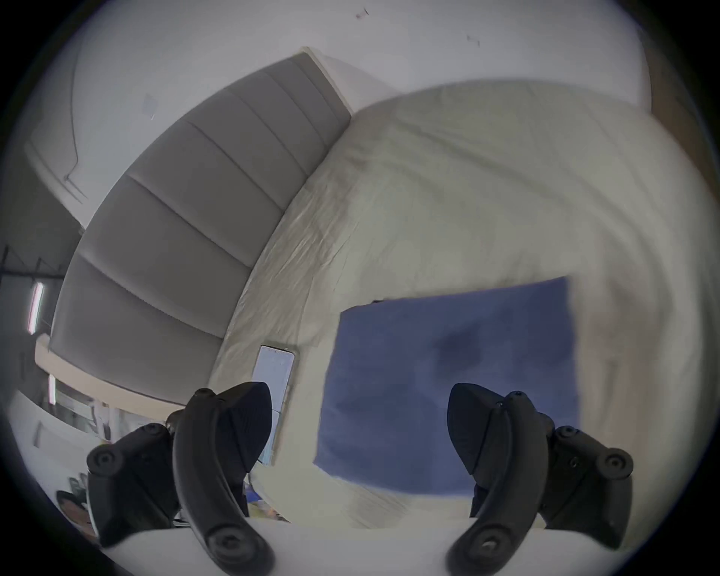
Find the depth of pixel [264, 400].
about 94 mm
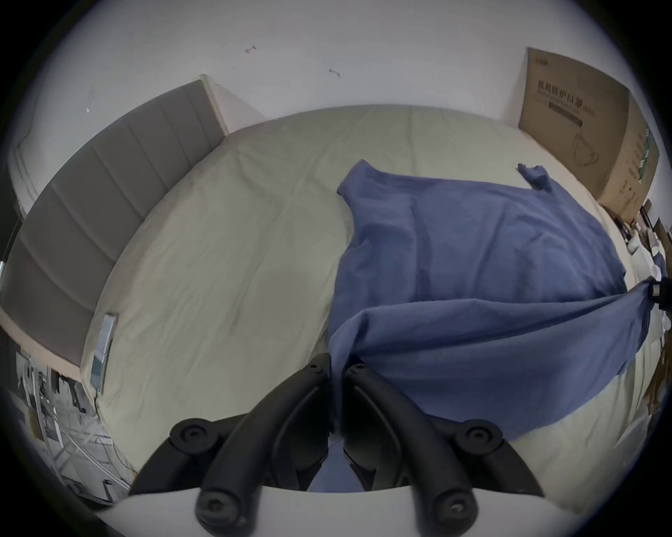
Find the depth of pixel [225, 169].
about 434 mm
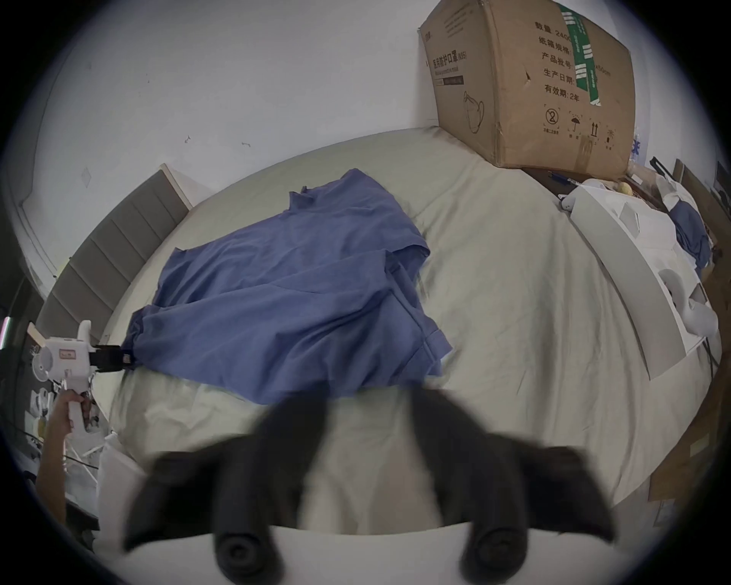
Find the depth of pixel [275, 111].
about 719 mm
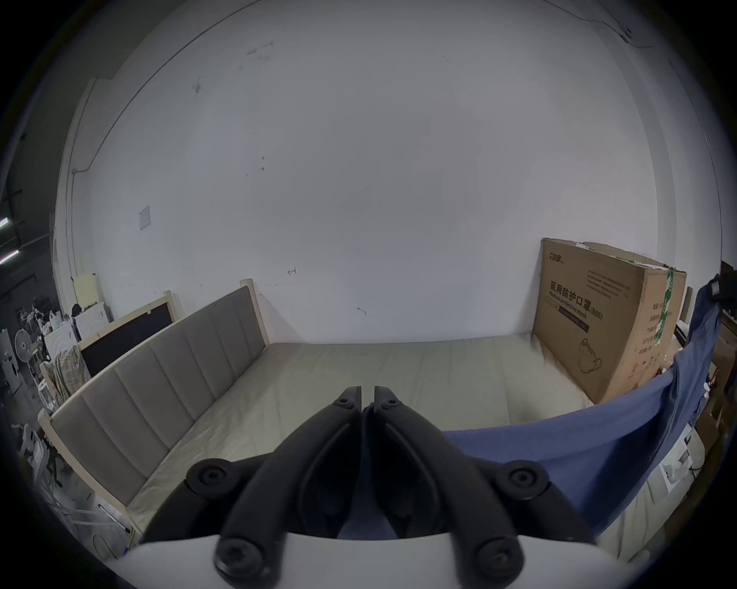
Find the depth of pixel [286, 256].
about 1032 mm
